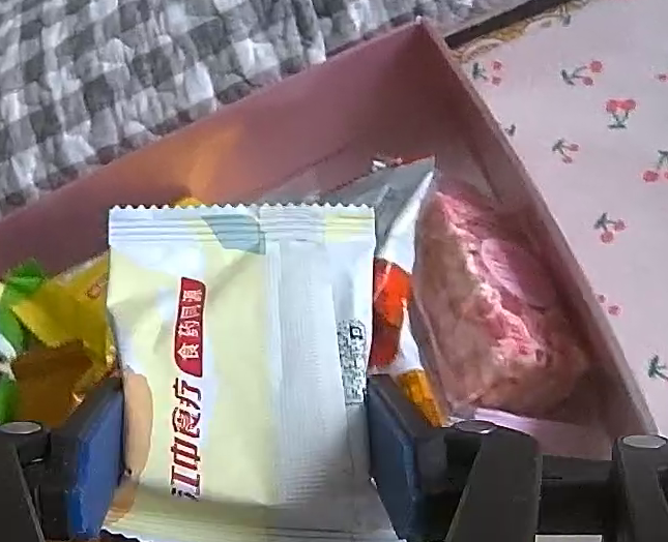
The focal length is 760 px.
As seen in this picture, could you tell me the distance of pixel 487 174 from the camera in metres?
0.26

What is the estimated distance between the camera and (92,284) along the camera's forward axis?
278 mm

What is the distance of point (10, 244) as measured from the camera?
324mm

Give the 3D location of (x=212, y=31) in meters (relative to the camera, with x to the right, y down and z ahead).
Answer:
(-0.053, -0.106, 0.330)

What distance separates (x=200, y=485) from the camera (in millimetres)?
126

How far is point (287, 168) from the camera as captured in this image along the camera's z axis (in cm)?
32.1

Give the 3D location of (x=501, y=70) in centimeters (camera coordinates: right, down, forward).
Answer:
(7.2, -8.3, 31.6)

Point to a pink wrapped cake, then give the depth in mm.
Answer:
(503, 321), 193 mm

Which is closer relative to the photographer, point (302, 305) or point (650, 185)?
point (302, 305)

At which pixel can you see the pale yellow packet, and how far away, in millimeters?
[244,372], 131 millimeters

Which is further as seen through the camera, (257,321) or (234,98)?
(234,98)

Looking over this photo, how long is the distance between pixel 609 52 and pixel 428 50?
0.260 ft

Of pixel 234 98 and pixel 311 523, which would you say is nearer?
pixel 311 523

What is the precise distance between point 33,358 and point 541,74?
227 millimetres

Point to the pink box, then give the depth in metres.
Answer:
(385, 92), 0.304 metres

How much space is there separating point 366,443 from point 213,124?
20.7cm

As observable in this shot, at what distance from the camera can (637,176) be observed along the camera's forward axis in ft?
0.85

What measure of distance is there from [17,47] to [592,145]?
289 millimetres

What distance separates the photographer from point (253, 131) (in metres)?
0.31

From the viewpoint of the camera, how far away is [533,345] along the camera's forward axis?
191mm
